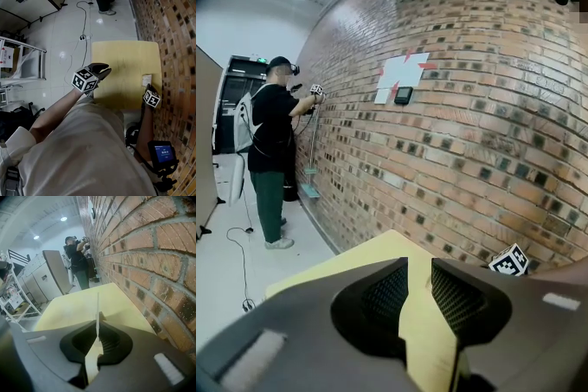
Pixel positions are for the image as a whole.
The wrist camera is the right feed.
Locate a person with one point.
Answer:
[273, 144]

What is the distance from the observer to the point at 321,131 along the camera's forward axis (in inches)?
46.42

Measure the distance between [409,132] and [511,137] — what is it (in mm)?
426

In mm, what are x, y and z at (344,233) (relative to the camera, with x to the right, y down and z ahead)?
(-419, 319, 1114)

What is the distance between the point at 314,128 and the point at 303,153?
52.0cm

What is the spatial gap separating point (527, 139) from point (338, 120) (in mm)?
1198

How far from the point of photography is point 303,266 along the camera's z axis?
3.666 ft

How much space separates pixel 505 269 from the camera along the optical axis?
0.21 meters

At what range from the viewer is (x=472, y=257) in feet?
1.52

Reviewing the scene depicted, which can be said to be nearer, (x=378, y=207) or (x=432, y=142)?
(x=432, y=142)

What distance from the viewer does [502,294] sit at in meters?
0.04

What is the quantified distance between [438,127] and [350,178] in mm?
670

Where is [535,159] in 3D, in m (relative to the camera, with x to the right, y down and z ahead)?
(0.474, -0.129, 0.271)

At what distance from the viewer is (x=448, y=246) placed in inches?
20.95

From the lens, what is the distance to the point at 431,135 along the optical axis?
0.51m

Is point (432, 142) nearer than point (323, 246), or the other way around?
point (432, 142)

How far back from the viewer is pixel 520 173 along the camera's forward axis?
315mm

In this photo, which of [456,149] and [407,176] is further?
[407,176]
